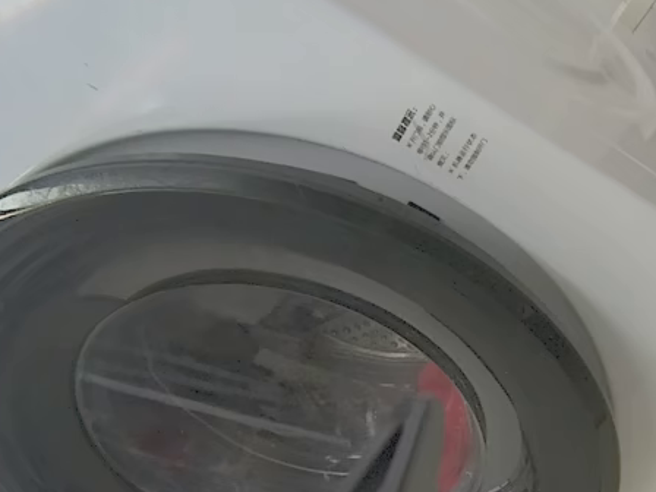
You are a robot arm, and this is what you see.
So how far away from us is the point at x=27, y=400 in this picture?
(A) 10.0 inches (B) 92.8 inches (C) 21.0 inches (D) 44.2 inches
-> C
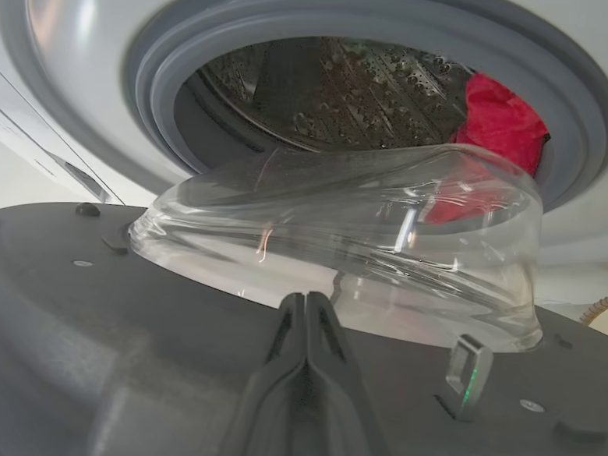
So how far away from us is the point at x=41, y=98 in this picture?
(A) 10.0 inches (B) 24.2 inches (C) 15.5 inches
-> A
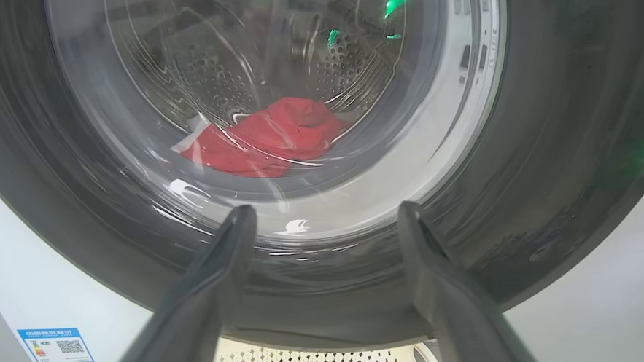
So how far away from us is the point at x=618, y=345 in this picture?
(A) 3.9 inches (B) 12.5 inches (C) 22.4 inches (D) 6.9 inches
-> C
